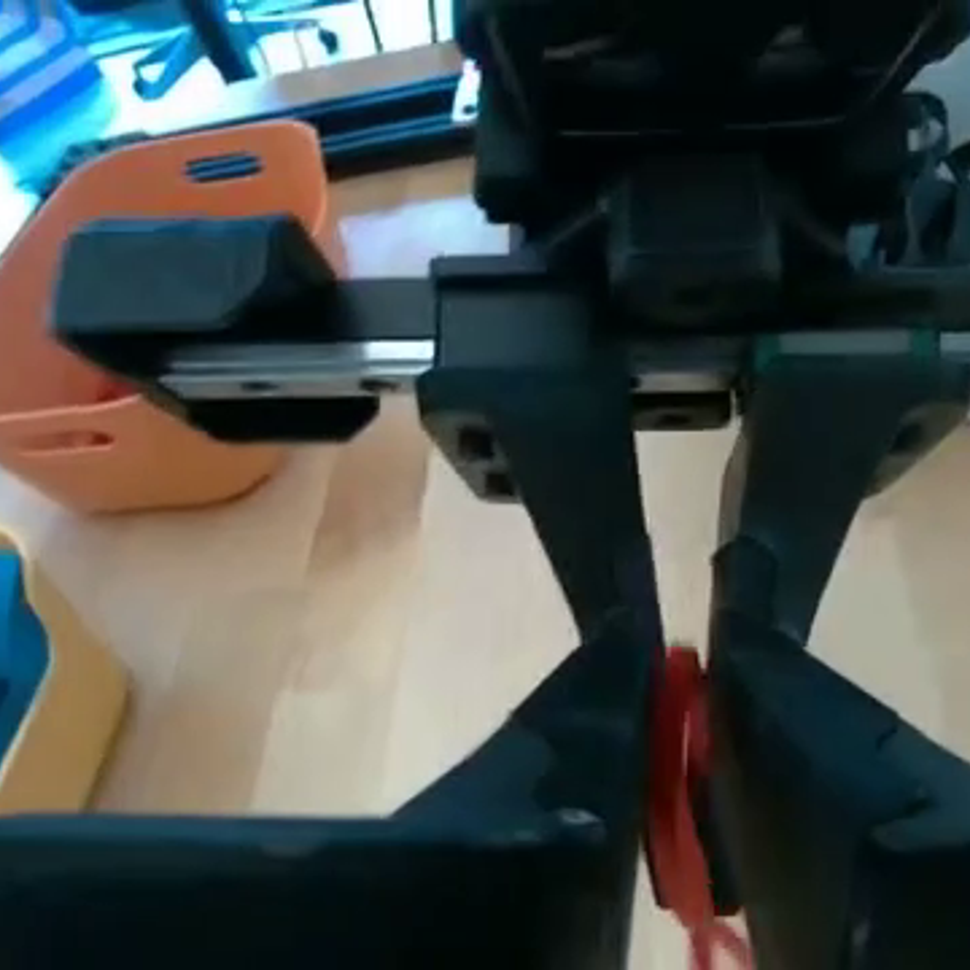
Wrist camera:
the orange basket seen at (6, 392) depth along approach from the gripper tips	30 centimeters.
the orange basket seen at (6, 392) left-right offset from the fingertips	Left by 29 centimeters.
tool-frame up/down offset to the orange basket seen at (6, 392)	Down by 4 centimeters.
